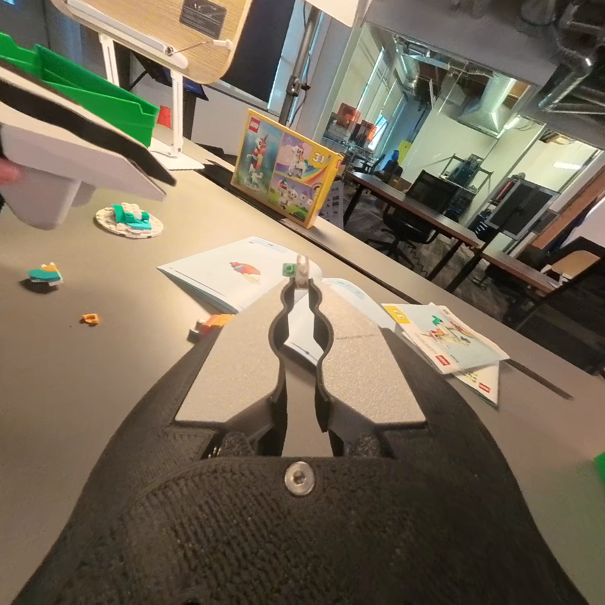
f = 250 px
<question>How far apart are the yellow set box near (288,173) and the teal build near (129,219) in real space, point to point?</question>
<answer>305 mm.</answer>
<question>depth of the yellow set box near (288,173)</question>
<answer>483 mm.</answer>
<question>Which has the larger distance to the camera, the teal build near (129,219) or the surface at (303,213)?</question>
<answer>The surface at (303,213).</answer>
<question>Distance from the surface at (368,277) to the open instruction booklet near (229,271)?</question>
<answer>271 mm.</answer>
